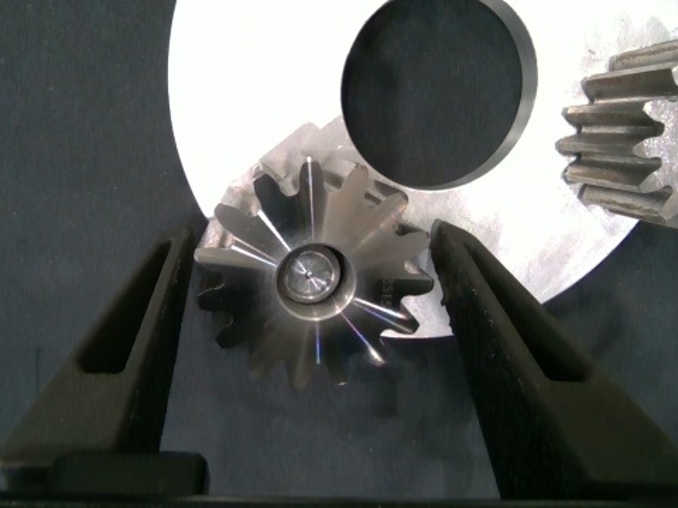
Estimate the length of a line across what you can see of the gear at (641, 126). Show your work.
True size ≈ 4.1 cm
Edge pixels: (641, 50), (641, 219)
Size in the image = 219 − 50 = 169 px
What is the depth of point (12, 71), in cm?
12.2
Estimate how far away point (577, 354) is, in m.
0.081
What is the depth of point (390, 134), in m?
0.126
